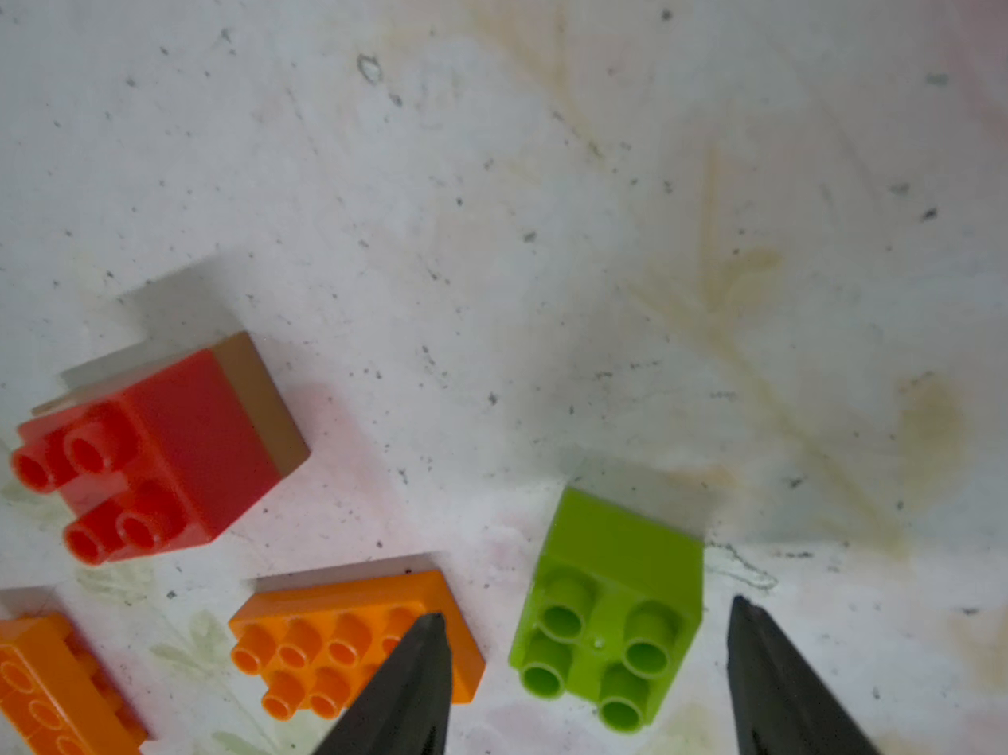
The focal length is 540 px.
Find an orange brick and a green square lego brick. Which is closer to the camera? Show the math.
Orange brick: at (318, 636), depth ~ 13.7 cm
Green square lego brick: at (611, 619), depth ~ 9.7 cm
Comparison: 9.7 < 13.7
Closer: green square lego brick
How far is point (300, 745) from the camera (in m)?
0.175
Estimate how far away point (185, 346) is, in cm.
12.6
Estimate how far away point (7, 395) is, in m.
0.146
